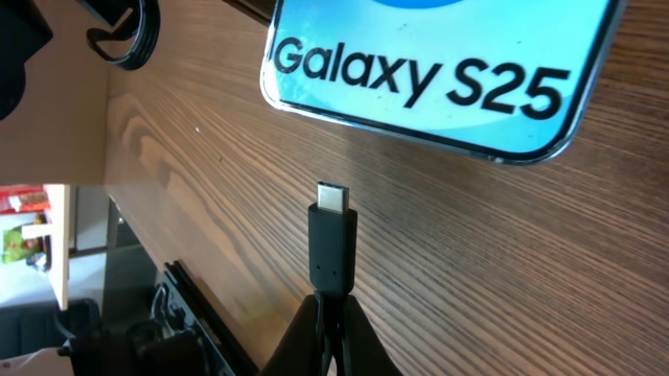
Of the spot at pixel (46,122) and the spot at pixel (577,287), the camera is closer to the spot at pixel (577,287).
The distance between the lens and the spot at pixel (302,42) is 0.081 metres.
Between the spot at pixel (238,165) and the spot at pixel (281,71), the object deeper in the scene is the spot at pixel (238,165).
